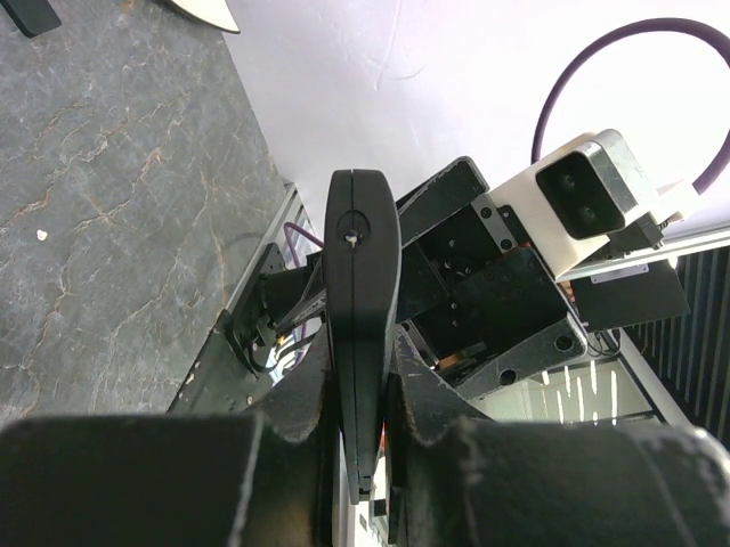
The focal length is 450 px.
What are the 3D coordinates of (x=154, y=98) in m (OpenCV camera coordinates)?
(-0.203, -0.165, 0.414)

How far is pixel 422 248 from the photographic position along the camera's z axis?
0.25 m

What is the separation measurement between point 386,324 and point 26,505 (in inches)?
2.16

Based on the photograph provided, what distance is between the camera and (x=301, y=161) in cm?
75.1

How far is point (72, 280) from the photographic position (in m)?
0.28

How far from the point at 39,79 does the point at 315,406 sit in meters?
0.33

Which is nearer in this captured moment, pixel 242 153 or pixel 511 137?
pixel 242 153

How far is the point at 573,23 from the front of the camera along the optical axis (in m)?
0.64

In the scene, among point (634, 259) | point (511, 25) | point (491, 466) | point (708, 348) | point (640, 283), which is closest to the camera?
point (491, 466)

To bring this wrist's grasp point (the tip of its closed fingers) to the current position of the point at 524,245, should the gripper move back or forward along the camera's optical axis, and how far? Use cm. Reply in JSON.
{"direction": "forward", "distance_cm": 8.1}

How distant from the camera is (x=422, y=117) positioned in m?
0.71

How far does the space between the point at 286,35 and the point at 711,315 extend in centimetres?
352.3

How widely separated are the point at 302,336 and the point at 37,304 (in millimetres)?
375

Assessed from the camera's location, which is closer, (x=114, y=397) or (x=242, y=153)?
(x=114, y=397)

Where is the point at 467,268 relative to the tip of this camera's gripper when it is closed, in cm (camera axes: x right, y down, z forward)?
(5.5, -2.3, 9.8)

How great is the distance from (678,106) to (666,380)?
13.022ft

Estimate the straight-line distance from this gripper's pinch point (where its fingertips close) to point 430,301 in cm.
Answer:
10.5

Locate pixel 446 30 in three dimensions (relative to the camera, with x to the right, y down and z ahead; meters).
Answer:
(0.109, -0.358, 0.649)

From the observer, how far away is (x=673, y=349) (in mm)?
3639

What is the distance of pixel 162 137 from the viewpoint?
412 millimetres

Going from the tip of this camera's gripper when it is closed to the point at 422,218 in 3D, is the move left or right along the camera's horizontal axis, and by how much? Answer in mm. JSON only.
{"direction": "right", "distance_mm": 27}

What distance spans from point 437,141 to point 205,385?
532 mm

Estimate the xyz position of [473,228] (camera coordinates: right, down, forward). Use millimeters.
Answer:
(54, -25, 239)

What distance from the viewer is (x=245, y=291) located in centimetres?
49.8

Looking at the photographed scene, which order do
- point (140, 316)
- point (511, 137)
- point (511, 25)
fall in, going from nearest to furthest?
1. point (140, 316)
2. point (511, 25)
3. point (511, 137)

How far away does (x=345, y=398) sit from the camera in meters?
0.09
